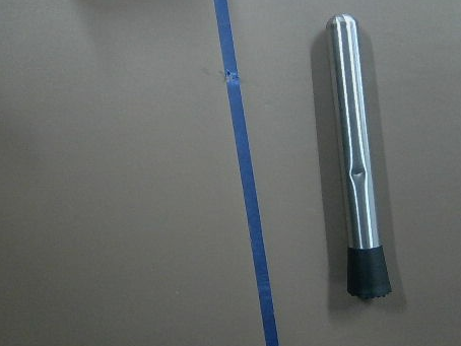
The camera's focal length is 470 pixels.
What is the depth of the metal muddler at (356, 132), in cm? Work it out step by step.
Physical size ≈ 20.6 cm
Edges: (347, 15), (369, 298)
Size in the image = √((369 - 347)² + (298 - 15)²) = 284 px
Distance = focal length × physical size / size in the image = 470 × 20.6 / 284 = 34.1 cm
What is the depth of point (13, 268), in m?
0.363
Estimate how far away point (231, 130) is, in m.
0.363
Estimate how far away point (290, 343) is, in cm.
36.7
